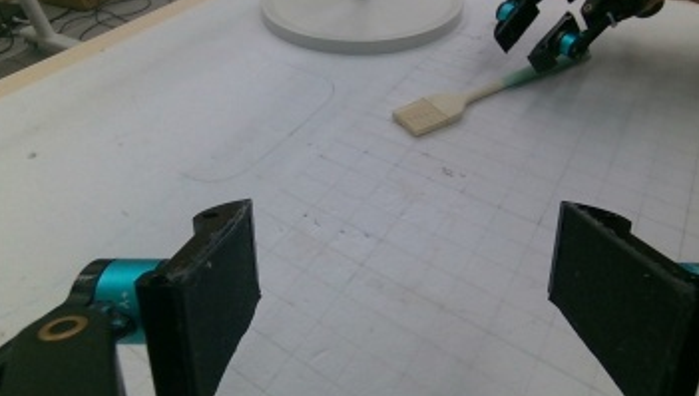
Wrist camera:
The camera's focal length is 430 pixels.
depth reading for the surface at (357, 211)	0.26 meters
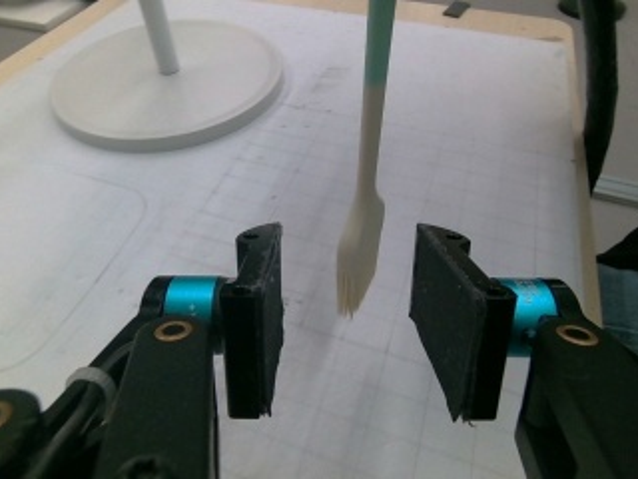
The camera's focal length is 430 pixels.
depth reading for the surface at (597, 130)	0.32 meters
